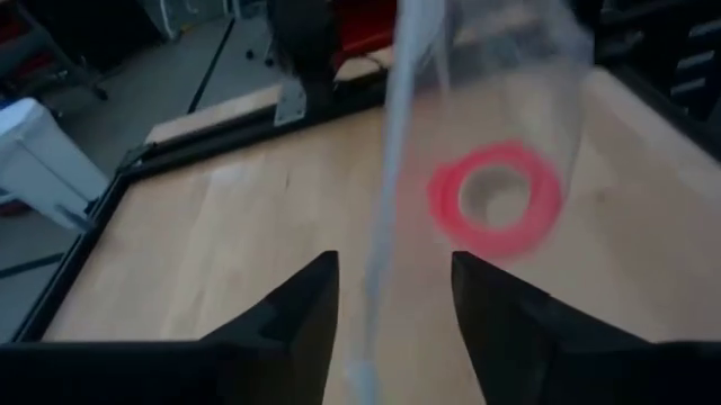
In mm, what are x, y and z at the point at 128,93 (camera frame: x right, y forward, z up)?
(-2122, 3281, 1017)

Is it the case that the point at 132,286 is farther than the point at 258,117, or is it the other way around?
the point at 258,117

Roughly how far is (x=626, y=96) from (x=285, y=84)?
483 millimetres

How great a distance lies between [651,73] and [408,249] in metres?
0.46

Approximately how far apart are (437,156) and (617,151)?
0.584 ft

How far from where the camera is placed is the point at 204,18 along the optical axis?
4.29 m

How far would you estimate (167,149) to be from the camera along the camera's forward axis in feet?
2.01

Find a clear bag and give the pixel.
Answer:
[388,169]

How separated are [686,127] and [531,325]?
41.2 cm

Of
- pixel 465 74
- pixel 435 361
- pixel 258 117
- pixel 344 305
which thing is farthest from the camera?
pixel 258 117

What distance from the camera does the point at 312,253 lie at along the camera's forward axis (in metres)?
0.38

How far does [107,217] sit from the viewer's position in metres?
0.55

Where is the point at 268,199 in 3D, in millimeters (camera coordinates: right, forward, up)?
(-120, 466, 8)

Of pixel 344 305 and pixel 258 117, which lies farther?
pixel 258 117

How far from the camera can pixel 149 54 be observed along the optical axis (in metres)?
3.95

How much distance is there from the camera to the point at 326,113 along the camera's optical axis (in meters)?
0.54

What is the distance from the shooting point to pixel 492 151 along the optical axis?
1.327 ft

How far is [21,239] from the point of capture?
216.3cm
